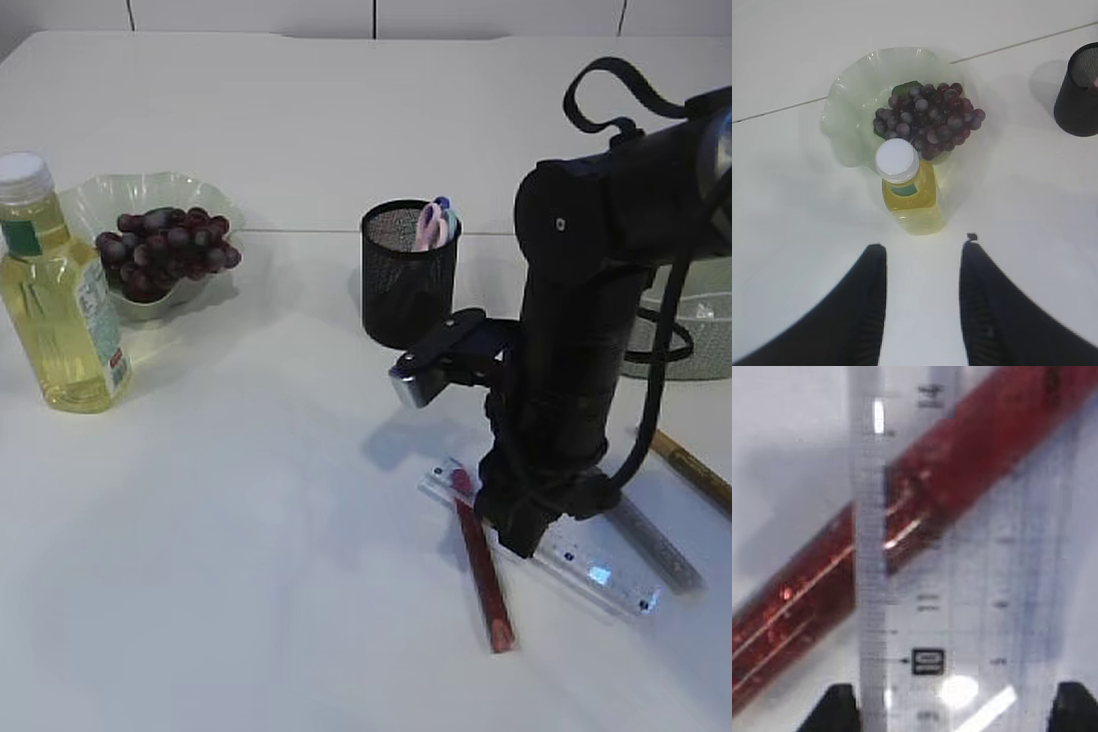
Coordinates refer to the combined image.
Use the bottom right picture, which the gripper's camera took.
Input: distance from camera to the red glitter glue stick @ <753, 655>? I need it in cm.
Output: That's 13.0 centimeters.
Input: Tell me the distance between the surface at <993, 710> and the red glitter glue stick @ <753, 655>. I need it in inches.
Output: About 1.7 inches.
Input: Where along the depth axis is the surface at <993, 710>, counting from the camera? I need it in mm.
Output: 124 millimeters or so.
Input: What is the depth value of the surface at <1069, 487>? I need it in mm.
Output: 120 millimeters from the camera.
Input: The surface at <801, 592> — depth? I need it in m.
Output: Close to 0.124 meters.
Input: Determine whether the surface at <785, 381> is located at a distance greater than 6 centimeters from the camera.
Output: Yes.
